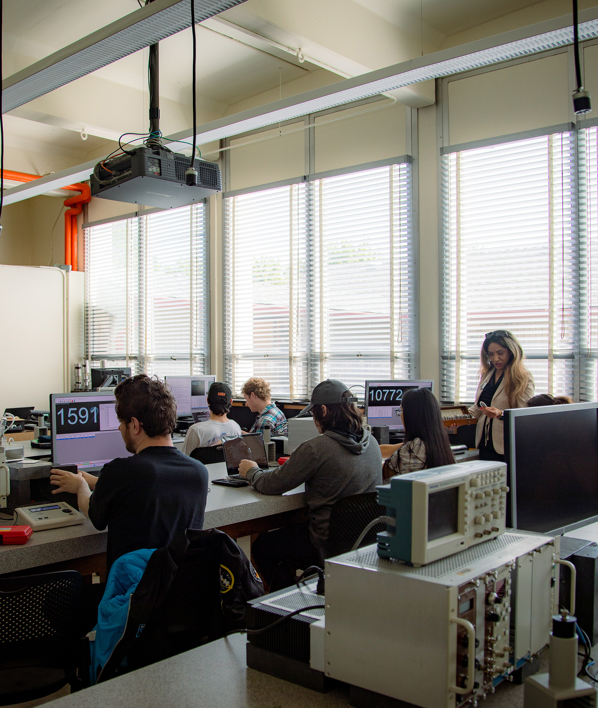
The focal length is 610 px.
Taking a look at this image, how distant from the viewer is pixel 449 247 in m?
4.86

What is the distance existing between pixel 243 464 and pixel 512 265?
2748mm

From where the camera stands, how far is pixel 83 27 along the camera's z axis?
4.86 m

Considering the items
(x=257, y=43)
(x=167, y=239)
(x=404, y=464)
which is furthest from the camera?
(x=167, y=239)

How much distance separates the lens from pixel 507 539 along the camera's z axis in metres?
1.20

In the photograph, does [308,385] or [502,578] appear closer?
[502,578]

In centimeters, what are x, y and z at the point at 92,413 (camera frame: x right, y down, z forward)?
(-101, 29, 298)

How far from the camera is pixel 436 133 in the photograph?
489 cm

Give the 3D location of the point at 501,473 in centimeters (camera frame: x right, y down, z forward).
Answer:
(40, 24, 120)

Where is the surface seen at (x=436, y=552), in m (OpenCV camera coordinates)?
(0.23, 0.33, 1.01)

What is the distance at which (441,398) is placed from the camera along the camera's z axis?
488 cm

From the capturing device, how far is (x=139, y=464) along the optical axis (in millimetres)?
1971

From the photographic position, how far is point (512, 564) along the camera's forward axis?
1079mm

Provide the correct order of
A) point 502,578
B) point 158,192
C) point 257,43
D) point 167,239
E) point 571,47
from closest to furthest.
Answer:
point 502,578 → point 158,192 → point 571,47 → point 257,43 → point 167,239

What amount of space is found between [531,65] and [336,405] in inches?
129

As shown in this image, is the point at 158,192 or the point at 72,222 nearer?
the point at 158,192

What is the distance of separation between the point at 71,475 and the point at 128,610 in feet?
2.60

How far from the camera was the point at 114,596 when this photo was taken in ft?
5.47

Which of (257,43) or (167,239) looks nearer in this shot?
(257,43)

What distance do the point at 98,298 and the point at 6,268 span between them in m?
1.17

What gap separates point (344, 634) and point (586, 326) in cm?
379

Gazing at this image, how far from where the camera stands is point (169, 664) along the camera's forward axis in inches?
46.9

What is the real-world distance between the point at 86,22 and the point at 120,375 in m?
3.11
